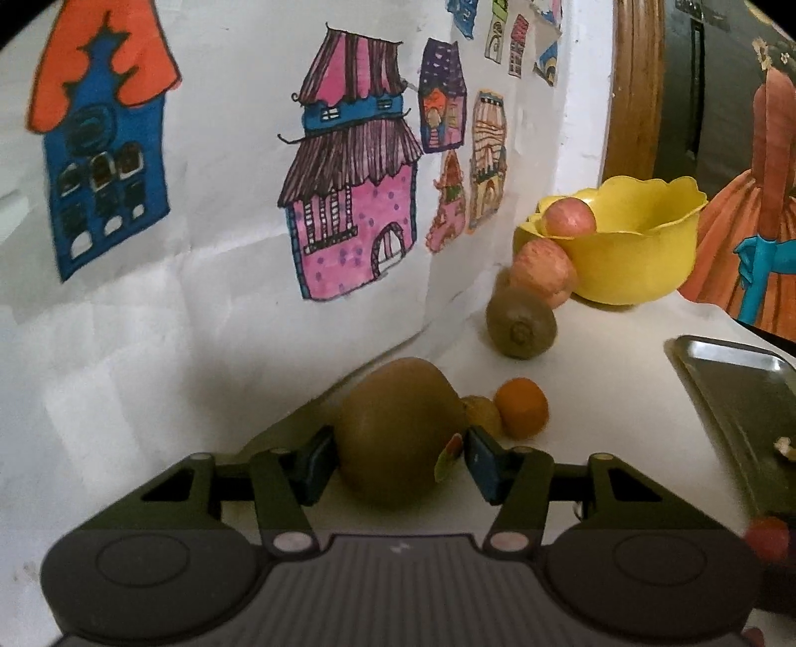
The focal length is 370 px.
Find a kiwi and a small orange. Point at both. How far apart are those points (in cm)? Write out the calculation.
Kiwi: at (521, 324), depth ≈ 24.0 cm
Small orange: at (521, 403), depth ≈ 18.3 cm
Offset across the image ≈ 4.8 cm
Depth offset = 24.0 − 18.3 = 5.7 cm
Distance = √(offset across the image² + depth offset²) = √(4.8² + 5.7²) = 7.5 cm
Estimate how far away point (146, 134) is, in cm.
6.7
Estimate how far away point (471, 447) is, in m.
0.133
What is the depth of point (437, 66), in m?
0.146
